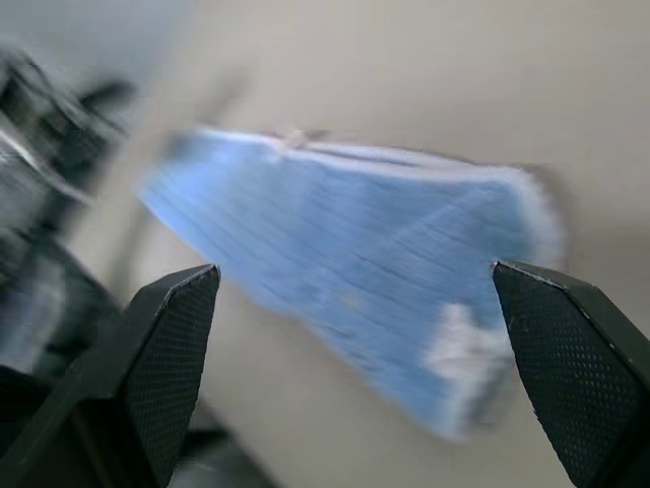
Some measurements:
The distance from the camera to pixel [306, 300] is 22.6 cm.
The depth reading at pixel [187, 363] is 7.9 cm.
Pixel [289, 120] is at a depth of 31.0 cm.
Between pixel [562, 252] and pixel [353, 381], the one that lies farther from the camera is pixel [353, 381].
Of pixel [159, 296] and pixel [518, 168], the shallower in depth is pixel [159, 296].
